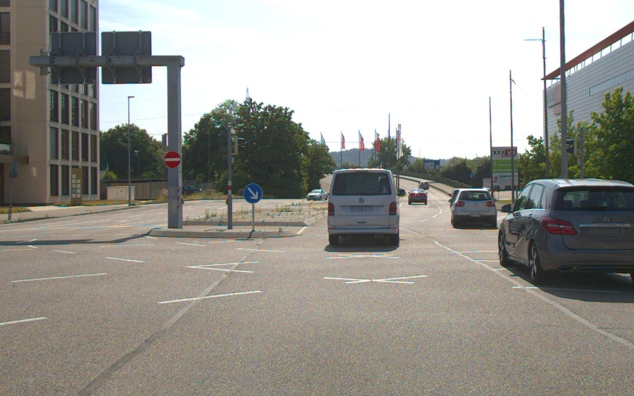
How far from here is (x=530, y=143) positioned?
7121 centimetres

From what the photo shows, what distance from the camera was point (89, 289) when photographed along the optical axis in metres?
10.6

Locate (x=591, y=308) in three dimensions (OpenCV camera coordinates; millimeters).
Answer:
(3241, 1254, 8257)

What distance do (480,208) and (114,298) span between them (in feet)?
63.0

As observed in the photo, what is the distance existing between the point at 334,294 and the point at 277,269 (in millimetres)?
3059

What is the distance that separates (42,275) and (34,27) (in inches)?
2546

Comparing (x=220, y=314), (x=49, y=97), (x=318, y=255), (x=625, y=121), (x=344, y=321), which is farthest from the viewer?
(x=49, y=97)

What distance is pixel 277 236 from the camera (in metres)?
22.0

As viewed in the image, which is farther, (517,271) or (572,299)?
(517,271)

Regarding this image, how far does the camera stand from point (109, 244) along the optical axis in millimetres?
19156

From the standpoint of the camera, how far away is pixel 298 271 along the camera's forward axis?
1241cm

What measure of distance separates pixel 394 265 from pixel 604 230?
176 inches

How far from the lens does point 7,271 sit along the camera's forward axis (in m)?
13.0

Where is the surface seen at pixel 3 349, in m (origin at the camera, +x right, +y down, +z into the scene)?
(-2.89, 1.33, 6.80)

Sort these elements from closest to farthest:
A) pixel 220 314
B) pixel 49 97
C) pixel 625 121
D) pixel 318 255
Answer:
pixel 220 314 → pixel 318 255 → pixel 625 121 → pixel 49 97

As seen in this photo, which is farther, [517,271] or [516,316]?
[517,271]

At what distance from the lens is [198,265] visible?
537 inches

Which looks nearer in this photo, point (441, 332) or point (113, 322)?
point (441, 332)

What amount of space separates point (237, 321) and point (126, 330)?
115 cm

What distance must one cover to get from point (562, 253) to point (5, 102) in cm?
7047

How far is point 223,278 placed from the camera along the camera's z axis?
38.2 feet

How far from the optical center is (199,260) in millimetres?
14664

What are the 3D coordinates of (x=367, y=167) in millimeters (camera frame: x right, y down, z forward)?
(1268, -713, 17557)
